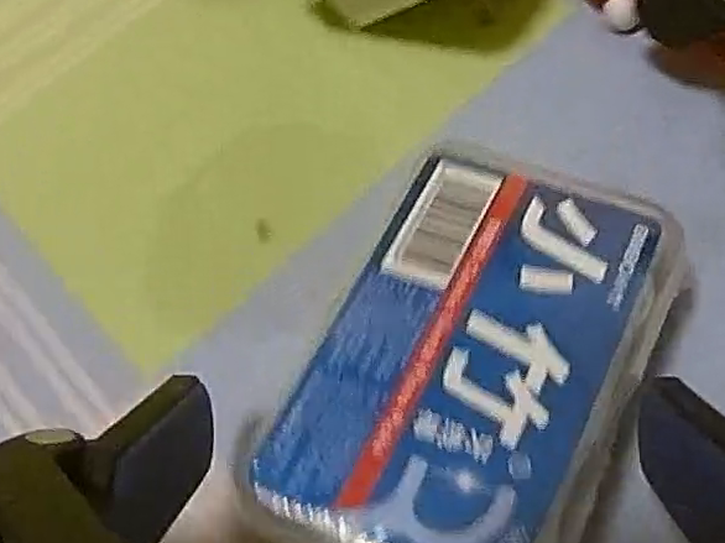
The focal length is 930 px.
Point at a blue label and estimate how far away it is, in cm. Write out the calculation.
Pixel: (434, 419)
Endpoints: (340, 310), (591, 414)
Apparent size = √((591 - 340)² + (414 - 310)²) = 272 px
Real size ≈ 4.4 cm
Depth = focal length × real size / apparent size = 930 × 4.4 / 272 = 15.0 cm
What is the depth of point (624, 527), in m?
0.162
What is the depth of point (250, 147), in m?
0.226
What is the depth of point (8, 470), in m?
0.089
